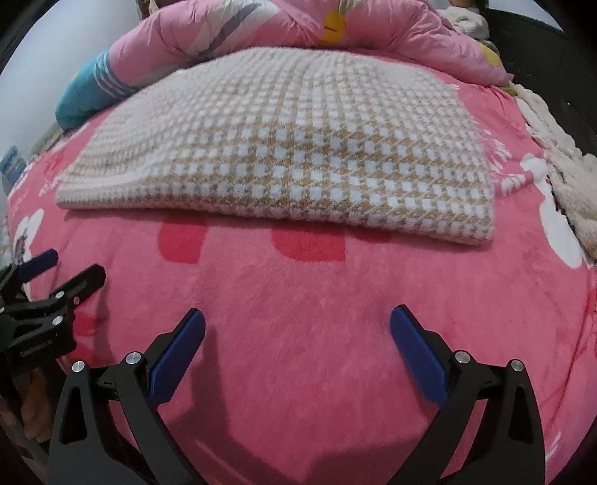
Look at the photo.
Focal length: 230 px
**what is distance of the spot at [241, 246] to the camera
Answer in a sentence.**
The spot at [241, 246] lies at roughly 13.7 cm from the camera.

**Hey, which is nearer the camera, the spot at [475, 289] or the spot at [255, 106]? Answer in a sentence.**
Between the spot at [475, 289] and the spot at [255, 106], the lens is nearest to the spot at [475, 289].

**Can you estimate how far the spot at [365, 254] is from the spot at [336, 87]? Answer in a sentence.**
Taking depth into account, the spot at [336, 87] and the spot at [365, 254] are 14.8 cm apart.

**What's the distance between the spot at [241, 246] and the spot at [475, 289]? Answer in a sentence.**
The 3D distance between the spot at [241, 246] and the spot at [475, 289] comes to 15.2 cm.

**Could you tell me how far apart the spot at [255, 106] and the spot at [139, 228] really are? Answer in a sentence.**
The spot at [139, 228] lies at a distance from the spot at [255, 106] of about 13.1 cm.

**Tell me how far into the scene the spot at [336, 87] sits, measured from the camera. Answer in a sentence.**
The distance between the camera and the spot at [336, 87] comes out to 16.4 cm.

**What's the depth of the spot at [112, 236] in this frame? Answer in a sentence.**
Along the camera's viewing axis, the spot at [112, 236] is 14.9 cm out.

